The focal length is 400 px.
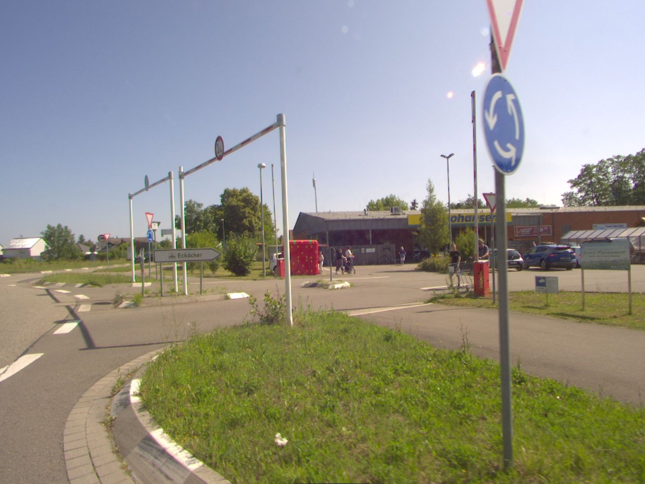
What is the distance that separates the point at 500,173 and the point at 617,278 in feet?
63.8

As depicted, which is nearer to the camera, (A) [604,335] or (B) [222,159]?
(A) [604,335]

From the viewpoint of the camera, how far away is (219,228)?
6560cm

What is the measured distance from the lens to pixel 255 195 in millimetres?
67014

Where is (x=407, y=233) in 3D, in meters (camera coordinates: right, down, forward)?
(10.18, -0.99, 46.89)

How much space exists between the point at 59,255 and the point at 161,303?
59.5 m

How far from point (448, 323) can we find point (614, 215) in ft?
184

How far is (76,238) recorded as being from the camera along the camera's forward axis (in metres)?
60.6

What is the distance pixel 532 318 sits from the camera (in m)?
8.58

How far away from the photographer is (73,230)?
61306 mm

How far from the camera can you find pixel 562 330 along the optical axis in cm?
720

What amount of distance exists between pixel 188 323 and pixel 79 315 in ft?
9.97

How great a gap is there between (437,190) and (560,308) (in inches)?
890

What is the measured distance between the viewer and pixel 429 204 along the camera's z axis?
31013 mm

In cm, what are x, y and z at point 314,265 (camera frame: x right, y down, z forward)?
(-49, 148, 2551)

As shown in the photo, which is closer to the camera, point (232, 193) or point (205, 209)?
point (205, 209)

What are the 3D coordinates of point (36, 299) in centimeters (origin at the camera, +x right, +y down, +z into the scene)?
(-890, 172, 1259)

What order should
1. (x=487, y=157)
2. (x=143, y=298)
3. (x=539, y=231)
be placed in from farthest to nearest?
(x=539, y=231) > (x=143, y=298) > (x=487, y=157)

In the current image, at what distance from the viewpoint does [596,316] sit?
867cm

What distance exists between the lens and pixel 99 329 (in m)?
7.74

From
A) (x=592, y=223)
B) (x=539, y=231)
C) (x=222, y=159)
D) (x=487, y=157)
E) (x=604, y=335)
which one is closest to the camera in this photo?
(x=487, y=157)

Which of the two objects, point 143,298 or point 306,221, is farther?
point 306,221

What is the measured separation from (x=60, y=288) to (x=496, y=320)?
53.1 ft
